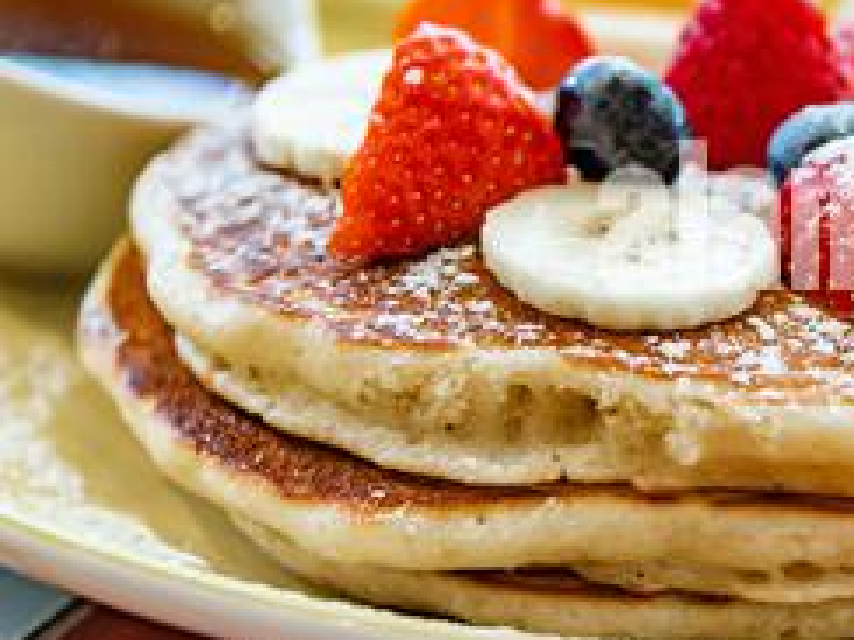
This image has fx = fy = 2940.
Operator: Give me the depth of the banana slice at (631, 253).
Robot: 0.317 m
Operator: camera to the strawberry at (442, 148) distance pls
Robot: 0.318 m
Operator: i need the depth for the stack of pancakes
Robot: 0.301 m
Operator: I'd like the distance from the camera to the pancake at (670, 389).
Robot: 0.297 m
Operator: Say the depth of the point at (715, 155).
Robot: 0.348 m
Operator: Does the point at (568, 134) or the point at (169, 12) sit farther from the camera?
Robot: the point at (169, 12)
